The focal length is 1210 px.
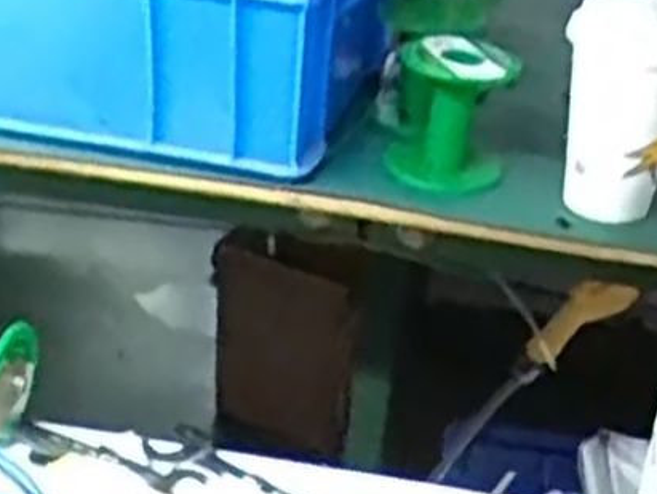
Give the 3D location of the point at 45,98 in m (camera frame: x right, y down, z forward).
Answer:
(-0.160, -0.084, 0.702)

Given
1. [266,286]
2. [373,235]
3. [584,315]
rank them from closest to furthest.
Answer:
[373,235] < [584,315] < [266,286]

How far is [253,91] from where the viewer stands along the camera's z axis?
655 mm

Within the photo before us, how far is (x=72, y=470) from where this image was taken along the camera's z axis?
673 mm

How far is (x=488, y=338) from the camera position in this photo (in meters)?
1.417

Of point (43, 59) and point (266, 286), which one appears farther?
point (266, 286)

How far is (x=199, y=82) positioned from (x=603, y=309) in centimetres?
32.7

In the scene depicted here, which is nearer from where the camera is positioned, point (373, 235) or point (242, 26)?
point (242, 26)

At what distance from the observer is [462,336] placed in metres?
1.443

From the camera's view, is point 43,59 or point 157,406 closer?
point 43,59

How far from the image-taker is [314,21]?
2.125 ft

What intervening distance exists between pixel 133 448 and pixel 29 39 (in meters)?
0.236

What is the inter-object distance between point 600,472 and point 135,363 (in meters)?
1.017

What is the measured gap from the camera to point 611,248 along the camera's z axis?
2.181 ft

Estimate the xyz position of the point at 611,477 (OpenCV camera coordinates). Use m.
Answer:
(0.235, 0.191, 0.987)

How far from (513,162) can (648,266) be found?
12.9 centimetres

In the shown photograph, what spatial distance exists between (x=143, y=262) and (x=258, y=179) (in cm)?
134.3

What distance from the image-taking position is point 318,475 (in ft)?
2.214

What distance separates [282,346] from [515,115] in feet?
2.973

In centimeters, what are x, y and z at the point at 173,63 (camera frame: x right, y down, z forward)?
(-8.2, -9.8, 65.6)

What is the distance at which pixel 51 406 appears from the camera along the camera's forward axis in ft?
5.912

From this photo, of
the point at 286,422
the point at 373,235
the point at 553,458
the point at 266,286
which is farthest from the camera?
the point at 286,422

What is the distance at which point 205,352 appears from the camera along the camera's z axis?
1902mm
